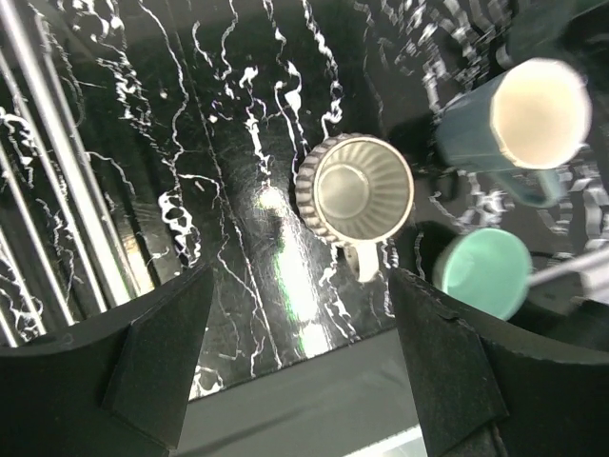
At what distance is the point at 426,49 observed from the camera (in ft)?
1.247

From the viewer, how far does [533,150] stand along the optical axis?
0.938 feet

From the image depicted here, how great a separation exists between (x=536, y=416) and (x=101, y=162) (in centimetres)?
37.1

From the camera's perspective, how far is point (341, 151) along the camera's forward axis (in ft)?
1.142

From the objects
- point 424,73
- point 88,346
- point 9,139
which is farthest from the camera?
point 424,73

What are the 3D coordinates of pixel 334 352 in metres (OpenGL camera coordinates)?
(0.030, -0.127, -0.389)

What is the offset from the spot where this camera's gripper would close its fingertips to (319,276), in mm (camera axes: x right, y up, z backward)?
(16, -26, -232)

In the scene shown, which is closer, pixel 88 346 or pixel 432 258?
pixel 88 346

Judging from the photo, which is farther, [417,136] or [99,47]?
[417,136]

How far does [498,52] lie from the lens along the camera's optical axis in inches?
15.48

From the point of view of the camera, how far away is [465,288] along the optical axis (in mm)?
399

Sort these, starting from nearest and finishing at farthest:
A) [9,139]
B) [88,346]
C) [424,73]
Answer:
1. [88,346]
2. [9,139]
3. [424,73]

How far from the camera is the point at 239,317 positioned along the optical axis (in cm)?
37.2

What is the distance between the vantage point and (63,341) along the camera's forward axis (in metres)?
0.072

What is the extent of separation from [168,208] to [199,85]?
0.120 metres

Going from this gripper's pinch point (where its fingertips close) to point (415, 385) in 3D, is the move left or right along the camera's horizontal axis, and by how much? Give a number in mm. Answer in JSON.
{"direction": "right", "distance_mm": 38}

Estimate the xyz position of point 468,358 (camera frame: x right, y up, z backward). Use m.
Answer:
(0.036, -0.028, -0.083)

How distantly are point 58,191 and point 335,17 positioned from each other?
0.310 meters

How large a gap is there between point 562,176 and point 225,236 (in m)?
0.382

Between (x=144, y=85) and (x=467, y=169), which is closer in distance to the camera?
(x=144, y=85)

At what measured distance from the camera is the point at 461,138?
32.5 centimetres

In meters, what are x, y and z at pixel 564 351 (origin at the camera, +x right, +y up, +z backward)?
(0.050, -0.023, -0.071)

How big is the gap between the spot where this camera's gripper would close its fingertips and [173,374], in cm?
6.0

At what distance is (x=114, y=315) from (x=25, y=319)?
33.1cm

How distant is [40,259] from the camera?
0.337 metres

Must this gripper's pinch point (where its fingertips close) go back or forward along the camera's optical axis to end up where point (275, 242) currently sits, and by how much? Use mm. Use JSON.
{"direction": "forward", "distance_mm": 222}

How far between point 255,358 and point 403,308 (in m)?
0.277
